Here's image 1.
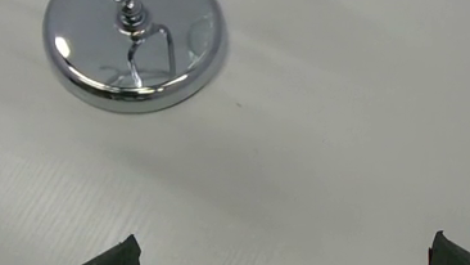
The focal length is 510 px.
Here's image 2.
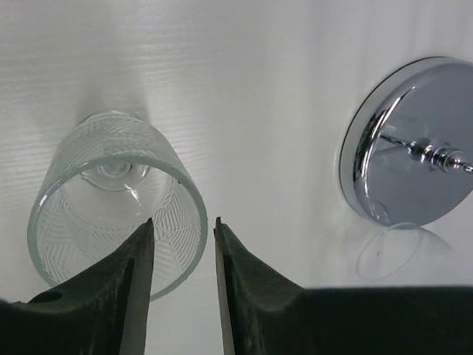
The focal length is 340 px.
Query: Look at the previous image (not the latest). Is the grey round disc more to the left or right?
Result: left
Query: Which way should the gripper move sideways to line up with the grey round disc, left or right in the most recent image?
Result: right
